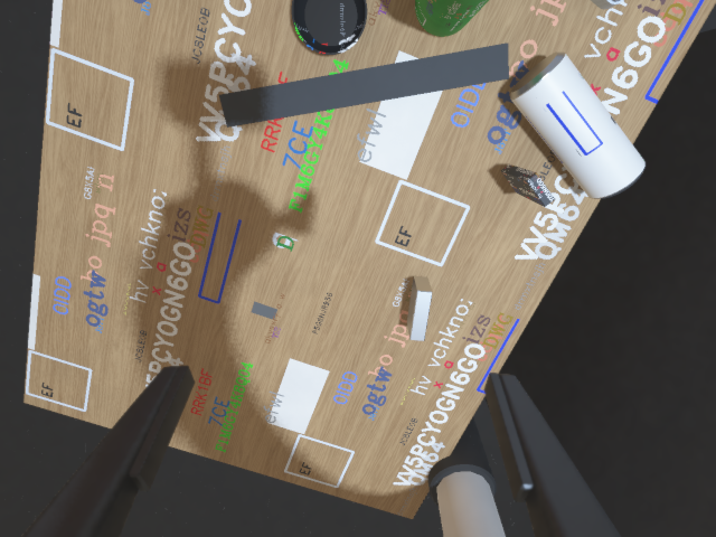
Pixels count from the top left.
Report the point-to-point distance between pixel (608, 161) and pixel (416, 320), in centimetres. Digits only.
23.0
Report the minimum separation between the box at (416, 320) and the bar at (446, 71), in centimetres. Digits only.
18.8
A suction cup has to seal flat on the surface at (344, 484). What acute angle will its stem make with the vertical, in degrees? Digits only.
0
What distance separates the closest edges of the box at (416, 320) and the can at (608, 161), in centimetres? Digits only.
17.4
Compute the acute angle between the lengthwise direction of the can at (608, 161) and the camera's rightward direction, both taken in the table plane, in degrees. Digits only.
45
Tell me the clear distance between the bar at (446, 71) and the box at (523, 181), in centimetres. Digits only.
7.9
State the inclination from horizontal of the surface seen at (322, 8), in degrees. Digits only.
0
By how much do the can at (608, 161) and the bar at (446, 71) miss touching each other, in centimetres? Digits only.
0.8
